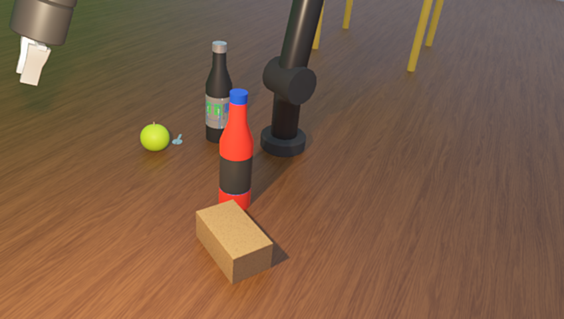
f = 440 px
Checking the spot at pixel (31, 80) against the spot at pixel (201, 234), the one with less depth is the spot at pixel (31, 80).
The depth of the spot at pixel (12, 148) exceeds that of the box at (233, 240) by 26.0 cm.
The spot at pixel (237, 37) sits 175.5 cm from the camera.
The camera's distance to the bottle at (236, 153) comes out to 75.8 cm.
Relative to the spot at pixel (63, 163), the spot at pixel (86, 28) is further back by 76.7 cm.
